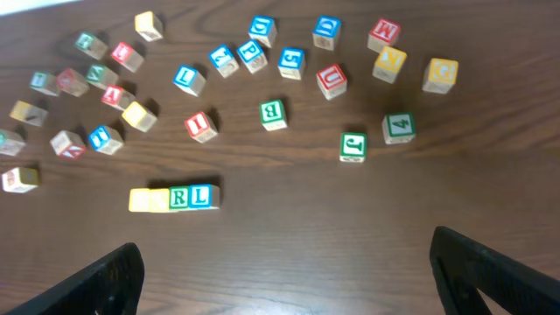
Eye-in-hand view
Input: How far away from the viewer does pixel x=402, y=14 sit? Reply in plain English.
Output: 0.406 m from the camera.
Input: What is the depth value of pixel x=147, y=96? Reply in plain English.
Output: Its depth is about 0.460 m.
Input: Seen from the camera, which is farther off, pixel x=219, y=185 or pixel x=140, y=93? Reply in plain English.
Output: pixel x=140, y=93
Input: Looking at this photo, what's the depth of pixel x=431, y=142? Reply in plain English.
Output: Approximately 0.358 m.
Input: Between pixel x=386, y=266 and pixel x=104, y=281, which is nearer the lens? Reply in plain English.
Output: Pixel x=104, y=281 is in front.
